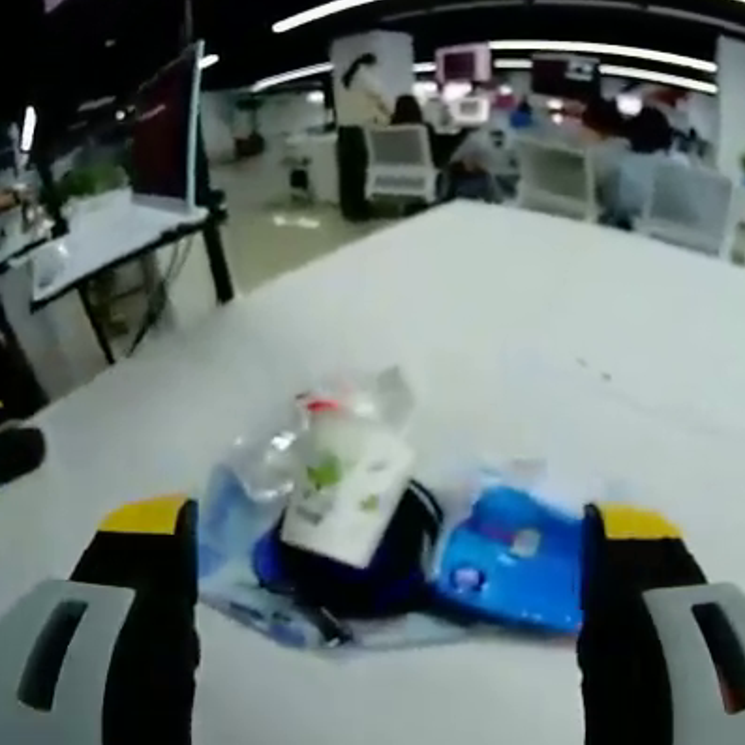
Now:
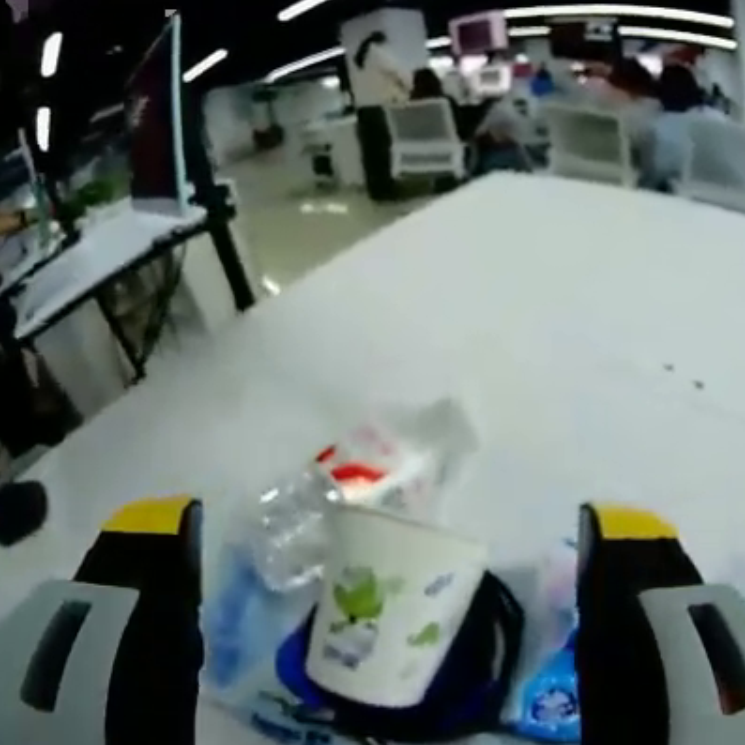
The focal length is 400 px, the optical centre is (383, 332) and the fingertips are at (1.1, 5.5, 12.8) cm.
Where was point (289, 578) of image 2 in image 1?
[263, 491]
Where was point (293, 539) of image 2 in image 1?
[268, 463]
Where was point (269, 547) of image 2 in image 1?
[248, 467]
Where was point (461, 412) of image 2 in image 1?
[409, 389]
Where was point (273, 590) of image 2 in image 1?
[249, 498]
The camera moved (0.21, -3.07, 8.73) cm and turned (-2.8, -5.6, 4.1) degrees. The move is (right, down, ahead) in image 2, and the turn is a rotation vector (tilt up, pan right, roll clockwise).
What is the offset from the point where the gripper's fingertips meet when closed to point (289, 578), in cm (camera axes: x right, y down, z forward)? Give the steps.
Match in image 1: (263, 491)
Lens distortion: too large to triangulate
Depth by eye ≈ 20.0 cm
Right of the camera ≈ -5.6 cm
Down from the camera ≈ 14.7 cm
Offset = (right, down, depth) - fingertips = (-5.6, 14.7, 20.0) - (1.1, 5.5, 12.8) = (-6.7, 9.2, 7.2) cm
Between the fingers? no
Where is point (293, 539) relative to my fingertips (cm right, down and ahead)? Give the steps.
Match in image 1: (268, 463)
Lens distortion: too large to triangulate
Depth by eye ≈ 21.6 cm
Right of the camera ≈ -5.5 cm
Down from the camera ≈ 12.6 cm
Offset = (right, down, depth) - fingertips = (-5.5, 12.6, 21.6) - (1.1, 5.5, 12.8) = (-6.6, 7.1, 8.8) cm
Between the fingers? no
